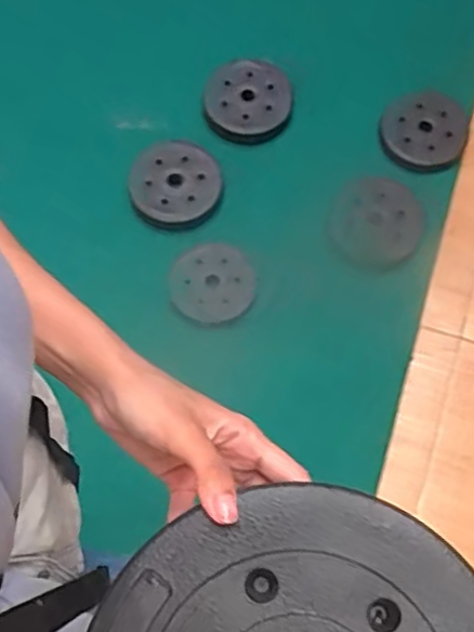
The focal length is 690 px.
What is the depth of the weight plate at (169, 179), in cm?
139.3
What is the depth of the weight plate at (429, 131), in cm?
145.0
